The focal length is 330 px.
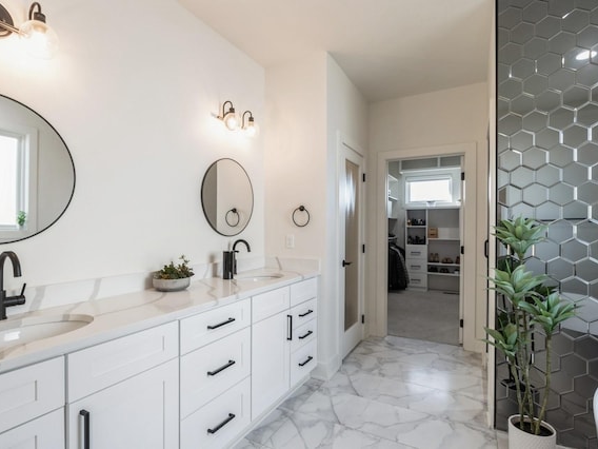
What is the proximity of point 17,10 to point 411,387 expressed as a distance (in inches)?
130

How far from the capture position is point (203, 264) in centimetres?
235

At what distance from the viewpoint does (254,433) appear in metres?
2.03

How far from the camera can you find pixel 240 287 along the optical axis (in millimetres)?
2042

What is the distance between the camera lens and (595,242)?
1.85 meters

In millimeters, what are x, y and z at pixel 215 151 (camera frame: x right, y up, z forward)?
(-635, 555, 2506)

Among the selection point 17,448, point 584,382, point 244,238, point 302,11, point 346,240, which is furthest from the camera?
point 346,240

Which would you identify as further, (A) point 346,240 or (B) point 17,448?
(A) point 346,240

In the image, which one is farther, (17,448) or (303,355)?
(303,355)

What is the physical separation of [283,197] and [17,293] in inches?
77.7

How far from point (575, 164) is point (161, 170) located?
95.9 inches

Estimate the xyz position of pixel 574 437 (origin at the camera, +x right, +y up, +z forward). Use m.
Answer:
(1.54, -1.20, 1.87)

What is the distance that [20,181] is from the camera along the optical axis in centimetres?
144

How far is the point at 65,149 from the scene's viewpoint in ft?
5.18

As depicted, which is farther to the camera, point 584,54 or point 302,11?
point 302,11

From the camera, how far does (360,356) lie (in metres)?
3.27

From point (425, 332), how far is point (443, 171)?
12.6ft

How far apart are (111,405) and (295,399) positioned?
60.7 inches

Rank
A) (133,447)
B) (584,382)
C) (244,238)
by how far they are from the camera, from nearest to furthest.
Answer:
(133,447) → (584,382) → (244,238)

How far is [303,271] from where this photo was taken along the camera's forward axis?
9.06 ft

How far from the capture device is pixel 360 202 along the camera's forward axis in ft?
12.2

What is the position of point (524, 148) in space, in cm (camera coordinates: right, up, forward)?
(137, 46, 202)

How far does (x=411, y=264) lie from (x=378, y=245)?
3.24m
